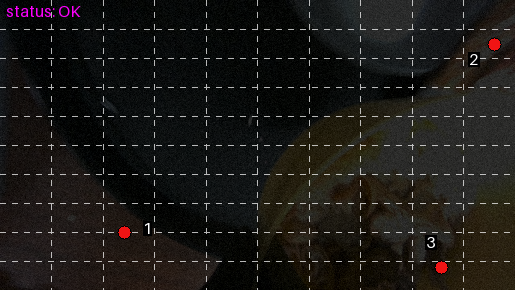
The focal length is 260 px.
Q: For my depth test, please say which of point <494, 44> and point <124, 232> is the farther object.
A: Farther: point <124, 232>
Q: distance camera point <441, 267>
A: About 12.9 centimeters from the camera.
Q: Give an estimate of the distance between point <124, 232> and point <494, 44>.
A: Somewhere around 28.6 centimeters.
